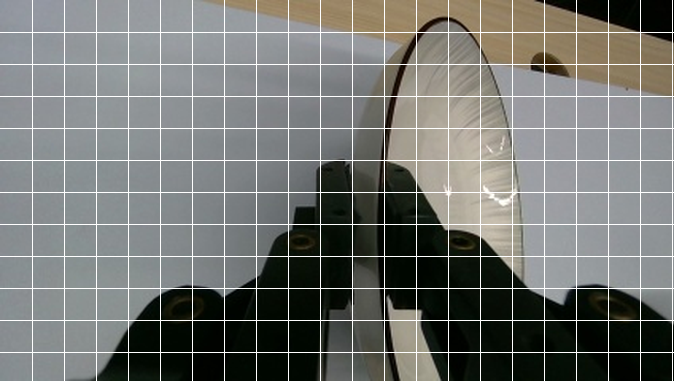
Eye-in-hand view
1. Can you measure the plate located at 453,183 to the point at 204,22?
0.172 metres
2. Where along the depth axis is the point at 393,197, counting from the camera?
0.093 metres
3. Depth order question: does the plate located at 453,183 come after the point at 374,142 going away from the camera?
yes
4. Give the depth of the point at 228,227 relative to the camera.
0.177 metres
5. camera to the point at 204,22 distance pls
0.199 metres
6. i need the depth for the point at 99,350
0.148 metres
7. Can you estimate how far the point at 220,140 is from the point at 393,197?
0.125 metres
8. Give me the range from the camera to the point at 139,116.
0.176 metres
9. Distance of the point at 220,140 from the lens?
0.186 metres
